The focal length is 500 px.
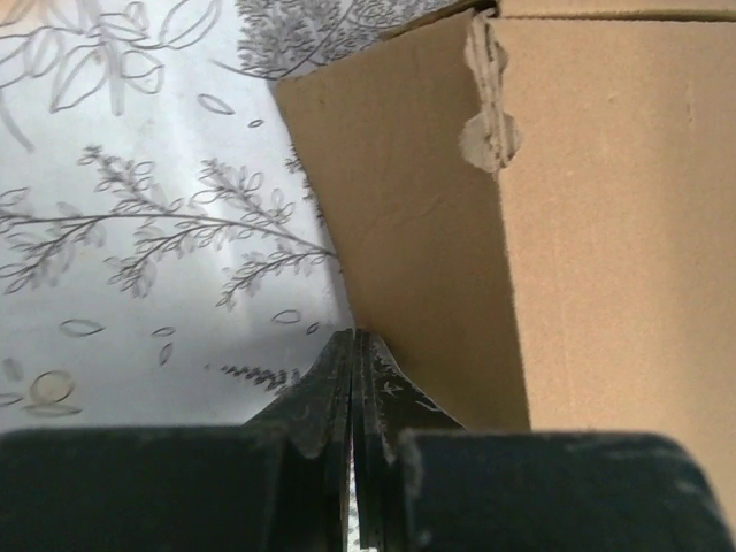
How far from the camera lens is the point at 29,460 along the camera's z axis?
3.1 cm

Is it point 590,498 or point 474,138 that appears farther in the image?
point 474,138

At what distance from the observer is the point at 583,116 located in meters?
0.114

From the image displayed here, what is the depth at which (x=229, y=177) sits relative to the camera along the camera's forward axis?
0.421 ft

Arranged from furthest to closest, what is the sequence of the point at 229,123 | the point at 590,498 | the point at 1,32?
1. the point at 229,123
2. the point at 1,32
3. the point at 590,498

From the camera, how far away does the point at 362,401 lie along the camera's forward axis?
0.089 metres

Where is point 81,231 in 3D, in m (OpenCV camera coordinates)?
(-0.064, -0.010, 0.109)

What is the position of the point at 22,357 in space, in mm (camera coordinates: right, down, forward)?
(-74, 17, 104)

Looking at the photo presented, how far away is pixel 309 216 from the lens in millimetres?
143

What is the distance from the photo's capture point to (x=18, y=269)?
0.337 feet

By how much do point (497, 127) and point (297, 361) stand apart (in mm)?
85

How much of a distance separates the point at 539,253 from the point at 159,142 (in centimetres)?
9.2

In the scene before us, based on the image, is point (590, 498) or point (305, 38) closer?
point (590, 498)

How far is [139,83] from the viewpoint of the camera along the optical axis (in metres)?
0.114

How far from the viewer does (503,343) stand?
0.371ft

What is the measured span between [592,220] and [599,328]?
0.028 m

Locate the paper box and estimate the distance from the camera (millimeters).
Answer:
[613, 230], 126 millimeters
